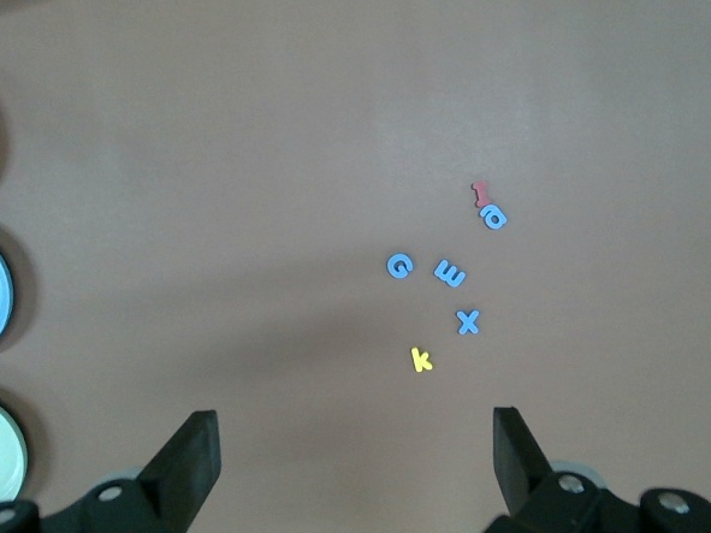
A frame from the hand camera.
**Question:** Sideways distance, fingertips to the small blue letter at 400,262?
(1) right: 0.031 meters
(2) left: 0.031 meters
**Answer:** (1)

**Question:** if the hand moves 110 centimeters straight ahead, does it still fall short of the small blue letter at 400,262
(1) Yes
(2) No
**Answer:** (2)

